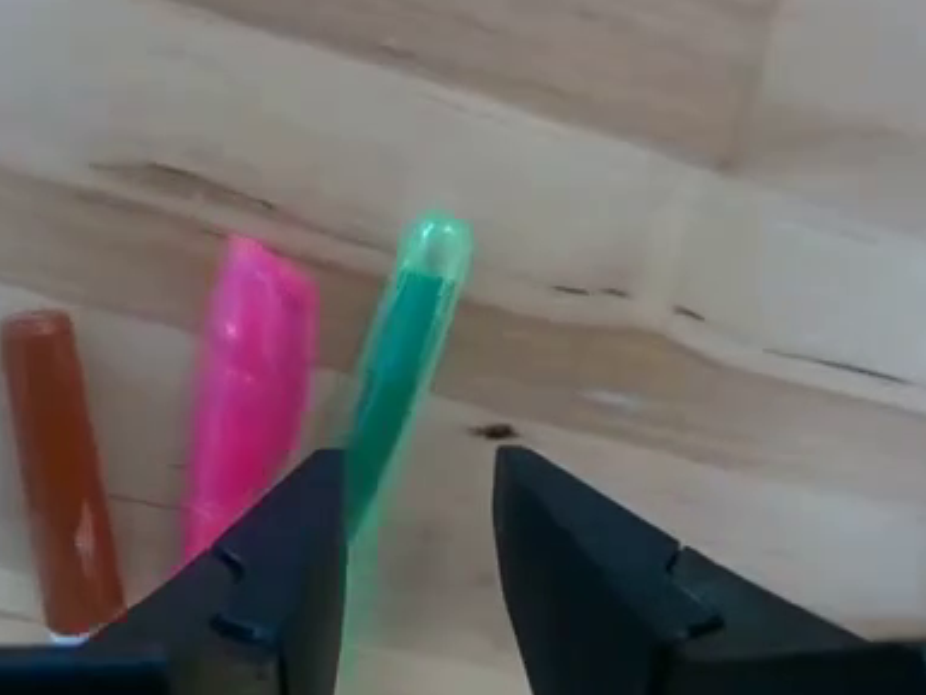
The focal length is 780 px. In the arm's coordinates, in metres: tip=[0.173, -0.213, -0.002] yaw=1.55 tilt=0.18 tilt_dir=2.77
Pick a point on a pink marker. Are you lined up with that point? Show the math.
Pink marker: pixel (244, 393)
Spot straight below the gripper: (420, 448)
Gap right in the image ≈ -0.026 m
Gap up in the image ≈ 0.010 m
Image right, in the arm's axes = (cos(yaw), sin(yaw)) = (cos(1.55), sin(1.55)) = (0.021, 1.000)
Image up, in the arm's axes = (-sin(yaw), cos(yaw)) = (-1.000, 0.021)
Move = gap right × image right + gap up × image up = -0.026 × (0.021, 1.000) + 0.010 × (-1.000, 0.021) = (-0.011, -0.026) m
New position = tip + move = (0.173, -0.213) + (-0.011, -0.026) = (0.162, -0.239) m
Distance to move = √((-0.011)² + (-0.026)²) = 0.028 m
Lined up (within 0.02 m)? 0.028 ≥ 0.02, so no
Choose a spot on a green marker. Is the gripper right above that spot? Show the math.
Green marker: pixel (395, 383)
Spot straight below the gripper: (420, 448)
Gap right in the image ≈ -0.004 m
Gap up in the image ≈ 0.011 m
Image right, in the arm's axes = (cos(yaw), sin(yaw)) = (cos(1.55), sin(1.55)) = (0.021, 1.000)
Image up, in the arm's axes = (-sin(yaw), cos(yaw)) = (-1.000, 0.021)
Move = gap right × image right + gap up × image up = -0.004 × (0.021, 1.000) + 0.011 × (-1.000, 0.021) = (-0.011, -0.004) m
New position = tip + move = (0.173, -0.213) + (-0.011, -0.004) = (0.162, -0.217) m
Distance to move = √((-0.011)² + (-0.004)²) = 0.012 m
Lined up (within 0.02 m)? 0.012 < 0.02, so yes
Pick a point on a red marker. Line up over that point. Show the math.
Red marker: pixel (61, 477)
Spot straight below the gripper: (420, 448)
Gap right in the image ≈ -0.053 m
Gap up in the image ≈ -0.002 m
Image right, in the arm's axes = (cos(yaw), sin(yaw)) = (cos(1.55), sin(1.55)) = (0.021, 1.000)
Image up, in the arm's axes = (-sin(yaw), cos(yaw)) = (-1.000, 0.021)
Move = gap right × image right + gap up × image up = -0.053 × (0.021, 1.000) + (-0.002) × (-1.000, 0.021) = (0.001, -0.053) m
New position = tip + move = (0.173, -0.213) + (0.001, -0.053) = (0.174, -0.266) m
Distance to move = √(0.001² + (-0.053)²) = 0.053 m
Lined up to begin with (within 0.02 m)? 0.053 ≥ 0.02, so no
